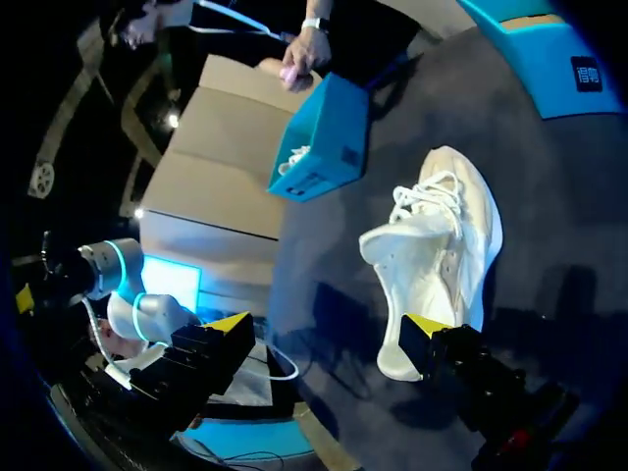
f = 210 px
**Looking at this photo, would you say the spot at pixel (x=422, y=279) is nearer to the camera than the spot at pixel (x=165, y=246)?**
Yes

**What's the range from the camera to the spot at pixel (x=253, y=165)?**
1.9 metres

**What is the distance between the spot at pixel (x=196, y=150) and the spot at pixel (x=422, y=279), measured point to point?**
2.2 metres

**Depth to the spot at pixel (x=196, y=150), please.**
1.6 metres

